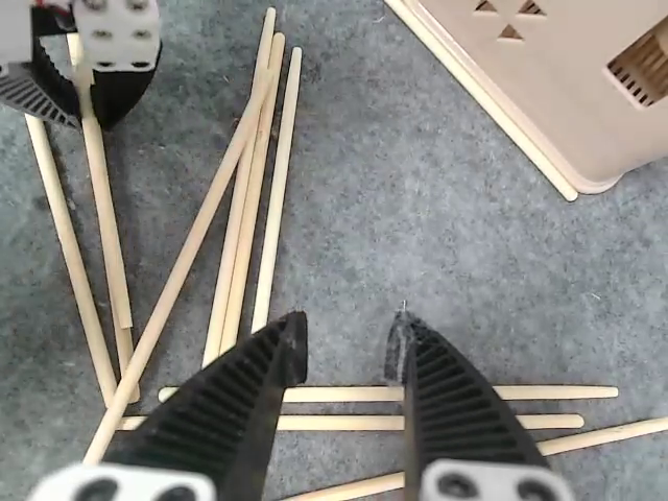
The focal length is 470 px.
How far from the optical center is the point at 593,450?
0.677 feet

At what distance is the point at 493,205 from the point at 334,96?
0.292ft

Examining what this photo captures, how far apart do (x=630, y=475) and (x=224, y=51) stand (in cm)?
26.0

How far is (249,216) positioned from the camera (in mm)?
193

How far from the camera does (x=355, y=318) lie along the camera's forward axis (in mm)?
199

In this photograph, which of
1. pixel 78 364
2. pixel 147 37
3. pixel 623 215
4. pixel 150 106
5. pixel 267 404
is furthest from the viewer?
pixel 623 215

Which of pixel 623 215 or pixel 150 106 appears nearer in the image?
pixel 150 106

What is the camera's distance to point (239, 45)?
21.2 centimetres

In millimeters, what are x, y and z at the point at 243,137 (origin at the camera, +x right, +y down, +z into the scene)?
(-42, -48, 199)

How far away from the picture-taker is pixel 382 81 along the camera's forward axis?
0.22m

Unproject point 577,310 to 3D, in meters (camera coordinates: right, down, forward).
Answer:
(0.108, 0.028, 0.218)

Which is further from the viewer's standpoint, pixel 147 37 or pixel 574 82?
pixel 574 82

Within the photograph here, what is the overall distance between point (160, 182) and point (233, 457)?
142mm

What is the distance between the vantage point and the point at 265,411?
102 millimetres

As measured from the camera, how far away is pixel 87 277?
0.18 metres

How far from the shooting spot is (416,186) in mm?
215

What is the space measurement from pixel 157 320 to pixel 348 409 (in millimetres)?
83

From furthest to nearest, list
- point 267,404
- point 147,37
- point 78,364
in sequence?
point 78,364, point 147,37, point 267,404

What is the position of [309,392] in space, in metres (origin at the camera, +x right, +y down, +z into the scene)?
(-0.014, 0.057, 0.188)

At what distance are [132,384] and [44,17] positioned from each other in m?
0.12

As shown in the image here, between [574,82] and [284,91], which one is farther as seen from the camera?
[284,91]

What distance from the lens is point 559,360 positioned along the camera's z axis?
0.21 m
